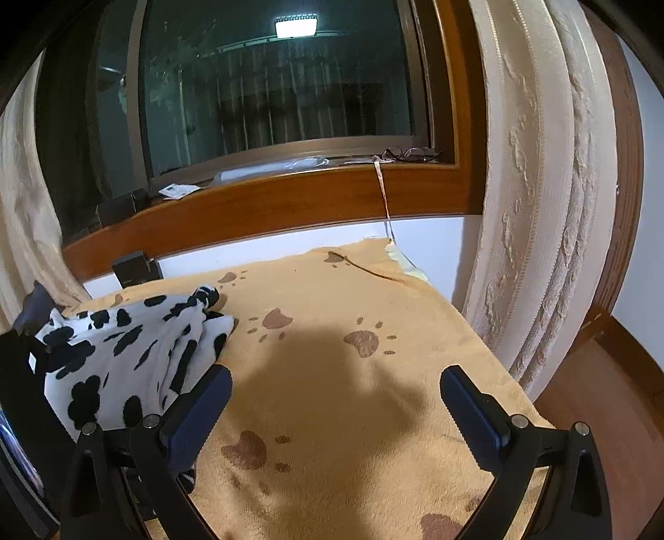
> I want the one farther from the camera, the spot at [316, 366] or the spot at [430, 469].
the spot at [316, 366]
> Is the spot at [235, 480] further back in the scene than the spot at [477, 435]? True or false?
true
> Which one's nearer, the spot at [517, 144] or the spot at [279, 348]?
the spot at [279, 348]
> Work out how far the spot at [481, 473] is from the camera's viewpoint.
around 126 millimeters
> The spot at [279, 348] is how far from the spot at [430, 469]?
around 200 millimeters
